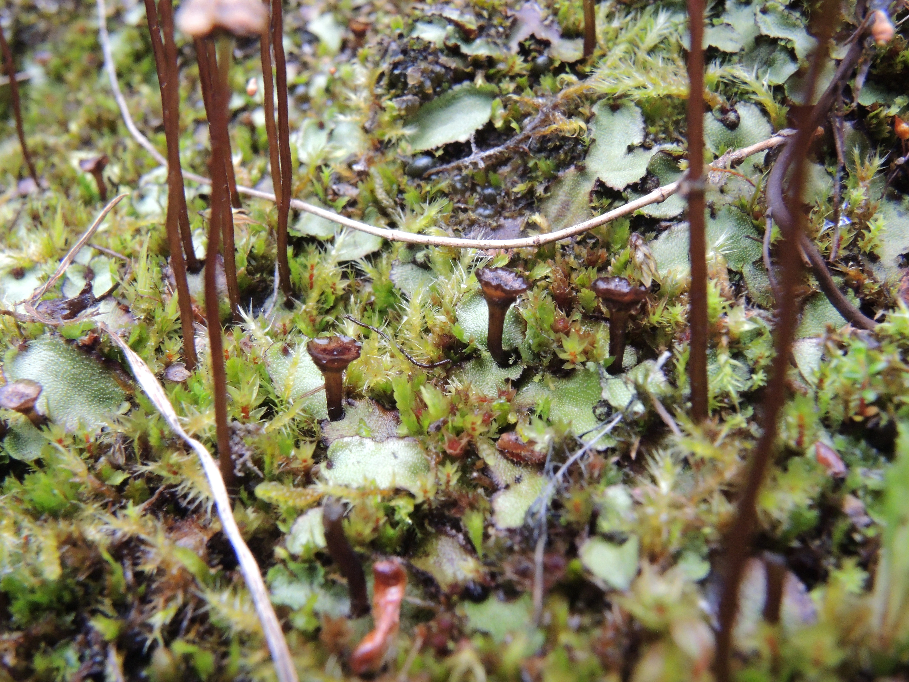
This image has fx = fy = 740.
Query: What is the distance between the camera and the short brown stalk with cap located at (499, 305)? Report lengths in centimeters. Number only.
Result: 5.1
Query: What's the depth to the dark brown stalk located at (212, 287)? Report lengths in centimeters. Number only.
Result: 4.2
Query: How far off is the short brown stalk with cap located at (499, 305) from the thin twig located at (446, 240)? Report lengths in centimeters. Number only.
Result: 1.1
